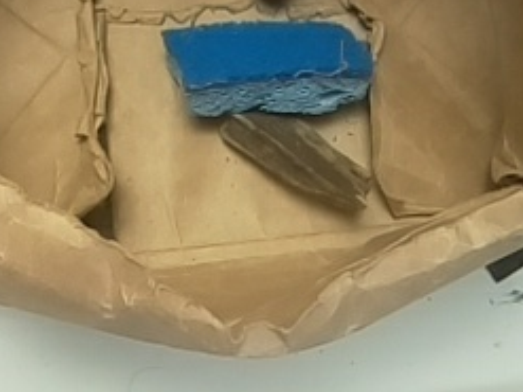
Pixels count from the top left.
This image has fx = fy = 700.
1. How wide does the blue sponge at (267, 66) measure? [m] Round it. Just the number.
0.03
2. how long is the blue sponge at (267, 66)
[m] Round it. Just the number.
0.07
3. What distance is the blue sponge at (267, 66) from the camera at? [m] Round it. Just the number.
0.24
